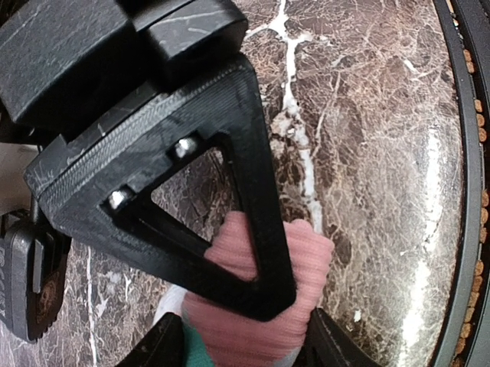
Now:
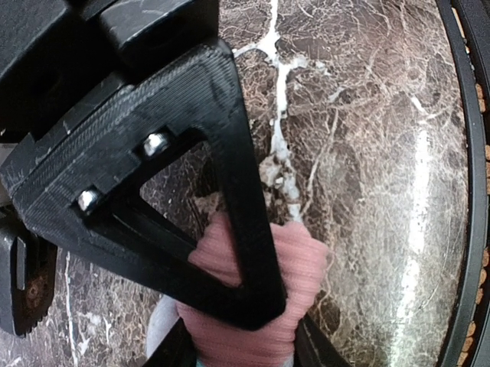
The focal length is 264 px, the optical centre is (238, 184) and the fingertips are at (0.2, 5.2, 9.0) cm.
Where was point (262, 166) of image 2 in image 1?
[275, 120]
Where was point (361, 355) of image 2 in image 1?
[374, 289]
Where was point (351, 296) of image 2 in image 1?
[360, 229]
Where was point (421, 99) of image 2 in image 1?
[413, 61]
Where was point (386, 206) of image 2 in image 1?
[386, 147]
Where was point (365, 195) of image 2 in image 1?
[367, 139]
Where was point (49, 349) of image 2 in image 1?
[66, 318]
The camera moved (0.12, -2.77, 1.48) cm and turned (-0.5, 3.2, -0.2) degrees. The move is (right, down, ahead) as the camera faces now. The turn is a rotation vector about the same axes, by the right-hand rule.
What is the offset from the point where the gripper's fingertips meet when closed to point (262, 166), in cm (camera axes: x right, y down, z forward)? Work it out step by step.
In image 1: (275, 120)
Lens distortion: small
Without the rotation = (275, 120) rotated by (0.5, -3.2, 0.2) degrees = (260, 118)
Shift in y = 118 - 166 = -48 px
Pixels from centre = 118 - 184 = -66 px
Depth = (focal length * move down - pixels from centre * move ahead) / shift = (264 * (-2.77) - (-66) * 1.48) / (-48) = (-731.28 - (-97.68)) / (-48) = -633.6 / (-48) = 13.2 cm
Right of the camera = (x - centre x) * depth / focal length = (262 - 238) * 13.2 / 264 = 1.2 cm
Down from the camera = (y - centre y) * depth / focal length = (166 - 184) * 13.2 / 264 = -0.9 cm
Offset = (right, down, depth) - fingertips = (1.2, -0.9, 13.2) - (0.2, 5.2, 9.0) = (1.0, -6.1, 4.2) cm
Would the fingertips close on that exact spot? no
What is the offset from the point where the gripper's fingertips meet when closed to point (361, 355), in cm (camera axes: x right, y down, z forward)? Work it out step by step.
In image 1: (374, 289)
Lens distortion: too large to triangulate
Depth ~ 8.8 cm
Right of the camera ~ 5.3 cm
Down from the camera ~ 7.3 cm
Offset = (right, down, depth) - fingertips = (5.3, 7.3, 8.8) - (0.2, 5.2, 9.0) = (5.1, 2.1, -0.2) cm
Would the fingertips close on that exact spot? no
